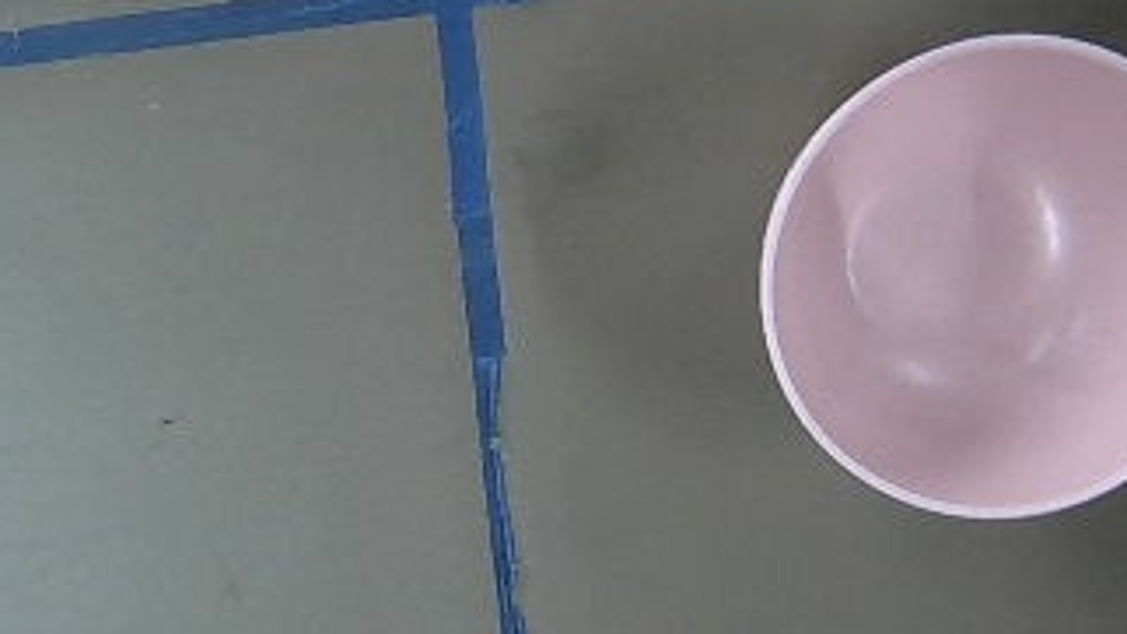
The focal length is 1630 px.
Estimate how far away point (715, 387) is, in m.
0.46
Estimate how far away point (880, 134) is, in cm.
43.1
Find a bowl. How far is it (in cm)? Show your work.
Position in the image: (1002, 271)
Endpoints: (1006, 36), (1006, 516)
Size in pixels = 516 − 36 = 480 px
True size ≈ 11.9 cm
Depth = focal length × true size / size in pixels = 1630 × 11.9 / 480 = 40.4 cm
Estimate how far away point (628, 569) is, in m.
0.47
